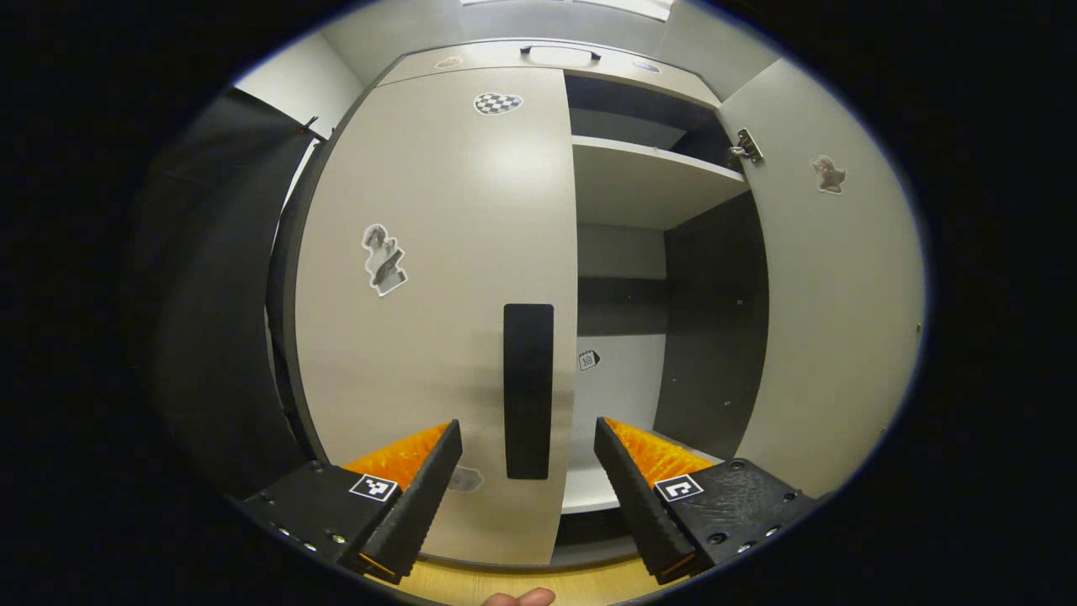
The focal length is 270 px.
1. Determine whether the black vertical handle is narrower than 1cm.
no
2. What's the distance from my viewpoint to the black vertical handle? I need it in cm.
approximately 15cm
